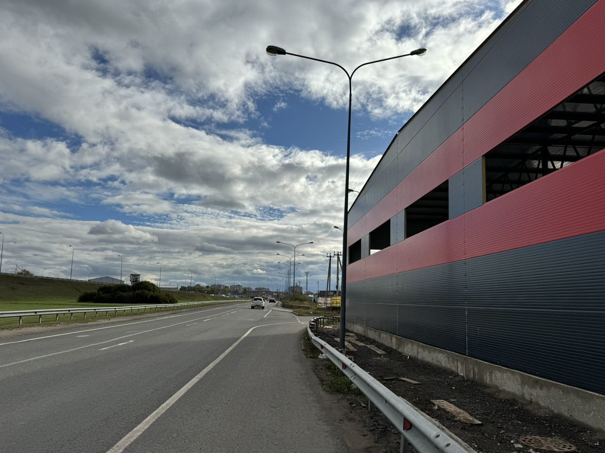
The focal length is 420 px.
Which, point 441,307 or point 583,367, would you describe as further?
point 441,307

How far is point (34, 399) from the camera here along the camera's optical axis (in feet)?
22.2

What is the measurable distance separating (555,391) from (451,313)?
4669mm

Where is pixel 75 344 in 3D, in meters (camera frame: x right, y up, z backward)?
(-7.87, -4.08, -14.47)

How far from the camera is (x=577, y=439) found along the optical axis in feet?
19.4

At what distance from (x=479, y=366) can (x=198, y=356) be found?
7.75m

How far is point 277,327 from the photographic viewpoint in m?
27.1

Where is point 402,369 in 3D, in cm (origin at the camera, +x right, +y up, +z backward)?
(289, -416, -1225)

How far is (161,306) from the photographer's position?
48642 mm

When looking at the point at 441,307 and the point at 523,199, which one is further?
the point at 441,307

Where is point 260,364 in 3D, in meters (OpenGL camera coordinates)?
(-1.17, -3.87, -11.76)

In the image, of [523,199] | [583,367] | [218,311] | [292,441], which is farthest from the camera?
[218,311]

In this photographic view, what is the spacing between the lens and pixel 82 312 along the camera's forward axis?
99.9ft

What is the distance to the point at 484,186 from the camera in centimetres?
1058

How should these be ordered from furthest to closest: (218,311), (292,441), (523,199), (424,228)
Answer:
(218,311)
(424,228)
(523,199)
(292,441)

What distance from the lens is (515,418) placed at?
705 cm

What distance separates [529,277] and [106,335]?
16178mm

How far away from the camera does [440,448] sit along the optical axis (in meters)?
3.57

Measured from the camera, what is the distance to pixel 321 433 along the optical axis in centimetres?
567

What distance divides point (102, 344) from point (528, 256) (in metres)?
13.5

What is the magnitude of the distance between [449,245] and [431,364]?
372 cm

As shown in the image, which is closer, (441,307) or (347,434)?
(347,434)

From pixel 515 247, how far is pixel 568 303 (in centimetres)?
194
